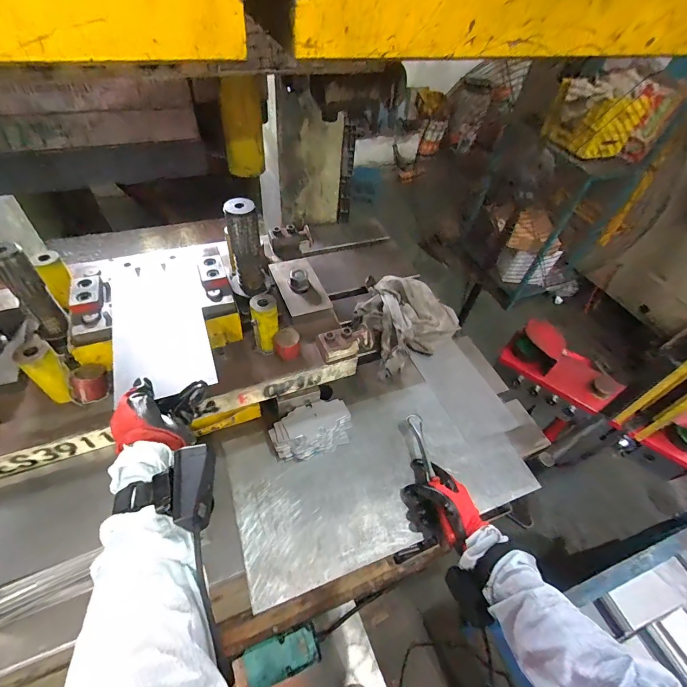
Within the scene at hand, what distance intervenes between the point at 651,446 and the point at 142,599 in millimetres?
1287

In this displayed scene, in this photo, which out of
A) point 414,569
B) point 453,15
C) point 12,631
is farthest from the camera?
point 414,569

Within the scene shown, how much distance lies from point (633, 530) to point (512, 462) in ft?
4.42

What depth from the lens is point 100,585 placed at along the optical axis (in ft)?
0.93

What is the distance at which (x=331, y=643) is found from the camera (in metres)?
1.12

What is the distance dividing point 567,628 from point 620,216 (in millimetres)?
2596

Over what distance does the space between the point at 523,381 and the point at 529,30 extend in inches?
44.15

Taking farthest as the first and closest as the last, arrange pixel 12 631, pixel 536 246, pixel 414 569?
pixel 536 246
pixel 414 569
pixel 12 631

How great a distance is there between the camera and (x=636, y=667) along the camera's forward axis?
0.33m

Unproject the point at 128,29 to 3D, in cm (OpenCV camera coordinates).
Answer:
(-8.7, -12.7, 14.8)

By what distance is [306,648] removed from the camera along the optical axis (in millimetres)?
1054

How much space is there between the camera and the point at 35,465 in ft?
1.67

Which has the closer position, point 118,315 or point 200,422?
point 118,315

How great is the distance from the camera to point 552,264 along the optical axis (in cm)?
212.2

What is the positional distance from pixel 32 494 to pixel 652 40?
77.4cm

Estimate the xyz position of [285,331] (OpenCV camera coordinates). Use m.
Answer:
(-0.093, -0.019, 0.593)

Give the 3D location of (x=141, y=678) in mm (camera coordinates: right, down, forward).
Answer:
(-130, 217, 238)

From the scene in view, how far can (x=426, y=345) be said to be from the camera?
0.81 meters

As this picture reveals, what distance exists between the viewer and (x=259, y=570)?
0.53 meters

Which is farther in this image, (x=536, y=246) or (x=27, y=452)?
(x=536, y=246)

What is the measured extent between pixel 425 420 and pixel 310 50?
63.6 cm

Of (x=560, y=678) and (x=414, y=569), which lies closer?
(x=560, y=678)

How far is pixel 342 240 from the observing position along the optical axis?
1.13 meters
